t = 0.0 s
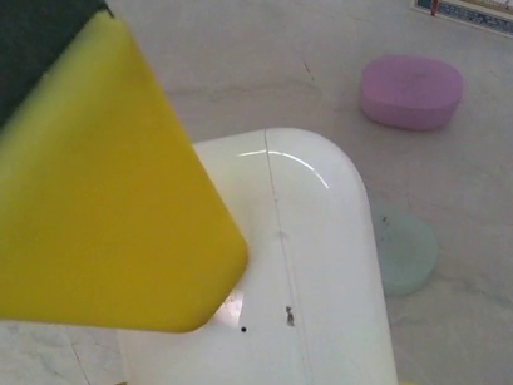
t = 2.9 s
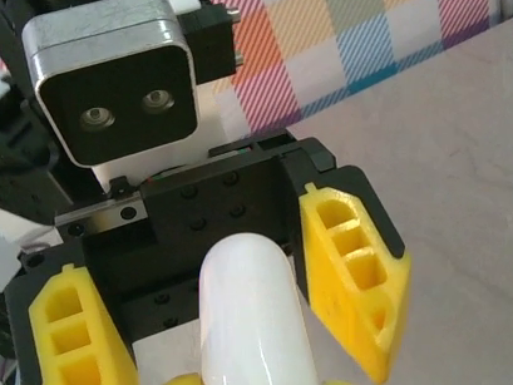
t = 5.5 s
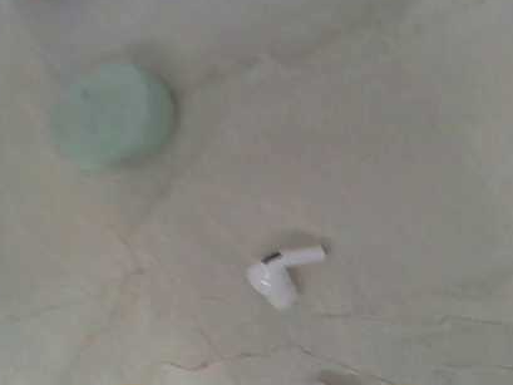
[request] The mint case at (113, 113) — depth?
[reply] 211 mm
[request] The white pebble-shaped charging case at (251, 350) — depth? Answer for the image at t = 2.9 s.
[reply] 84 mm
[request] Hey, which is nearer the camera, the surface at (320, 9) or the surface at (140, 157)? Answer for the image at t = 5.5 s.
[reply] The surface at (320, 9)
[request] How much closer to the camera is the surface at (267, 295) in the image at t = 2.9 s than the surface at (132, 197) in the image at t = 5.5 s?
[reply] 144 mm
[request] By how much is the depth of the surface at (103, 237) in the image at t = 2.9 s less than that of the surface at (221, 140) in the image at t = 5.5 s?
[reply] 37 mm
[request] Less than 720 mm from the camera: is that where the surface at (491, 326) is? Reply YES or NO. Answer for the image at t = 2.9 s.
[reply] YES
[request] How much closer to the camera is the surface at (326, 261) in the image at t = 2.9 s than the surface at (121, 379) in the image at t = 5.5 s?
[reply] 80 mm
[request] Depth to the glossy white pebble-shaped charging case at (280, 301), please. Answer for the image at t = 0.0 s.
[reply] 71 mm
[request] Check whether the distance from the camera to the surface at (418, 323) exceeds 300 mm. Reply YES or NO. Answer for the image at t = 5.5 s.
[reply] NO
